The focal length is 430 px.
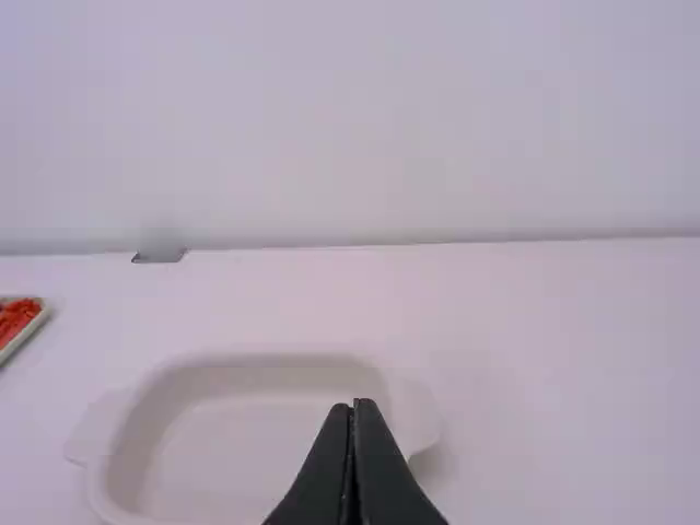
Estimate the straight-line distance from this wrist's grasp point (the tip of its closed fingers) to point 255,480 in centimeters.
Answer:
23.2

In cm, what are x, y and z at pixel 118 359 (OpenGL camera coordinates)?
(-21.7, -8.5, -39.7)

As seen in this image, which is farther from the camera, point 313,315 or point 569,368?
point 313,315

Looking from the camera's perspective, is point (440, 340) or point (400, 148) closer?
point (440, 340)

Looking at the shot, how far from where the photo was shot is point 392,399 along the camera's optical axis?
11.86 inches

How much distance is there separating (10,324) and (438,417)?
42.3cm

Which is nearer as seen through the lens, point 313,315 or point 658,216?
point 313,315

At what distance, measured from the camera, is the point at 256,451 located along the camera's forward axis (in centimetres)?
30.8

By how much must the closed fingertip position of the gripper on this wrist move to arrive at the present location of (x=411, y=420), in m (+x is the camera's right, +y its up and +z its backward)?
(0.040, -0.068, -0.194)

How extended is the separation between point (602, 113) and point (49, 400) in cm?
66.8

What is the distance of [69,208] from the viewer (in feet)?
1.872

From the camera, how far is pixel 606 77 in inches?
20.21

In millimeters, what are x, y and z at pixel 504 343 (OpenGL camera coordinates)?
(146, -73, -406)

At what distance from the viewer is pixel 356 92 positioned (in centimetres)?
51.4

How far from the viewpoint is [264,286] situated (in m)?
0.501

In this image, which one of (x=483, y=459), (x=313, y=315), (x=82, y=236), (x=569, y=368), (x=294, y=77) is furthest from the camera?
(x=82, y=236)

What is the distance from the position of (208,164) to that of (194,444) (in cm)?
35.9

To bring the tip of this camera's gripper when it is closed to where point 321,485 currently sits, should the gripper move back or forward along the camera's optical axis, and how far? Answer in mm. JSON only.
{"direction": "back", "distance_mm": 35}

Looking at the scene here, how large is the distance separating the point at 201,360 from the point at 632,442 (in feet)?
1.089

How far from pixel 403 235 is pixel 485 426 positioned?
32.6cm

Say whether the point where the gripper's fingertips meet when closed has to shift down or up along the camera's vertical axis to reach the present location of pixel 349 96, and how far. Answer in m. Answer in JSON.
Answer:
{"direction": "up", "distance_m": 0.241}

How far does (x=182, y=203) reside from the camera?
1.880ft

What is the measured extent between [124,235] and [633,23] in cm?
68.9

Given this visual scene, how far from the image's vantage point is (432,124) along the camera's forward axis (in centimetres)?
53.5

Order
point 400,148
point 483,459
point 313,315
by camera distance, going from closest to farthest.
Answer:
point 483,459, point 313,315, point 400,148

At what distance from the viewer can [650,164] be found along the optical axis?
567 mm

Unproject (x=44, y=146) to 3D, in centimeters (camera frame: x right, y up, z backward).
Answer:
(-38.4, 15.2, -53.0)
